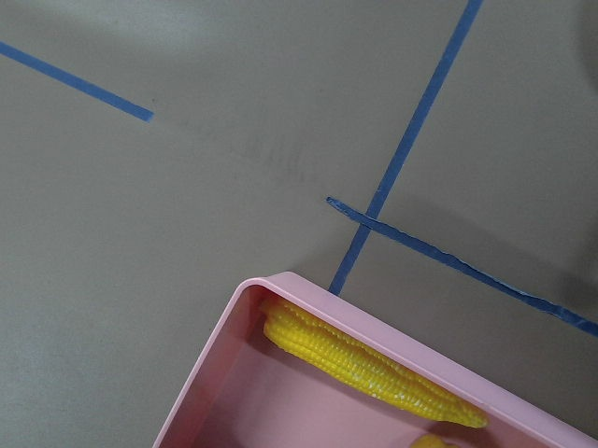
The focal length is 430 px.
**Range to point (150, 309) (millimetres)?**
~382 mm

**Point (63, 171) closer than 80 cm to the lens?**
yes

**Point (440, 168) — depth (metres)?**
~0.342 m

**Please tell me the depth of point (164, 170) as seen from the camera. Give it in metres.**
~0.374 m

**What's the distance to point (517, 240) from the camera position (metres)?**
~0.337 m

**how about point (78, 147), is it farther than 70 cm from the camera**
no

